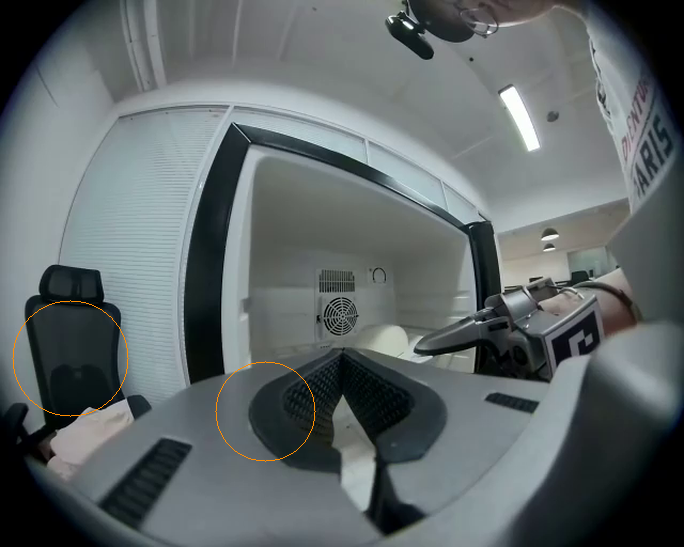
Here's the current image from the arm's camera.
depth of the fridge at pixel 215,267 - 0.074 m.
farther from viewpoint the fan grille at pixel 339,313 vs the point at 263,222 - The fan grille at pixel 339,313.
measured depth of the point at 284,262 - 0.293 m.
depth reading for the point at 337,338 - 0.315 m.
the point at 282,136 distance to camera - 0.101 m.
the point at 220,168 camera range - 0.077 m.
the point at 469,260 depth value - 0.265 m.
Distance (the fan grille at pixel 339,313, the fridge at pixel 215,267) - 0.274 m.
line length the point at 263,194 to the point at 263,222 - 0.053 m.
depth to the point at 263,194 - 0.127 m.
